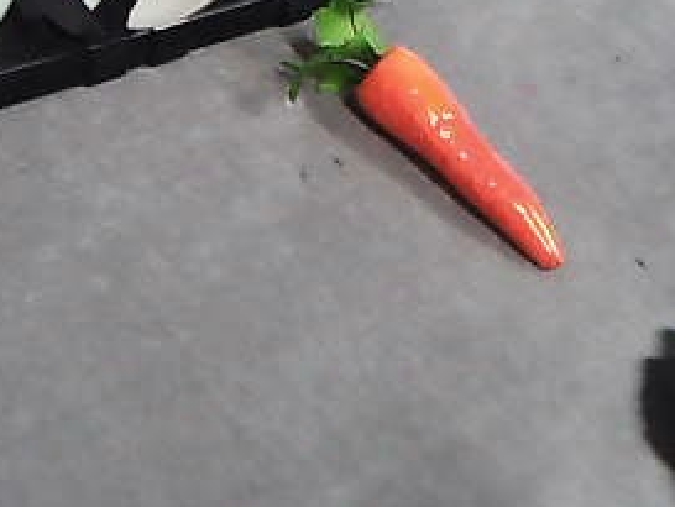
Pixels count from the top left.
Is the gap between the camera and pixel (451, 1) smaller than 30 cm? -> no
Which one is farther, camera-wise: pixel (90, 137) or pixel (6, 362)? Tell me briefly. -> My answer is pixel (90, 137).
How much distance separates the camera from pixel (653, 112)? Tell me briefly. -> 70.1 cm or so.
